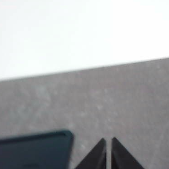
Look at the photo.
Say the move that gets the fingers lined up with the dark plate seen at (18, 162). Give it in cm. A rough figure will do.
16 cm to the left, then 18 cm down.
Estimate how much forward motion is left before the fingertips come level with the dark plate seen at (18, 162). Give it in cm. A rough figure will do.
20 cm.
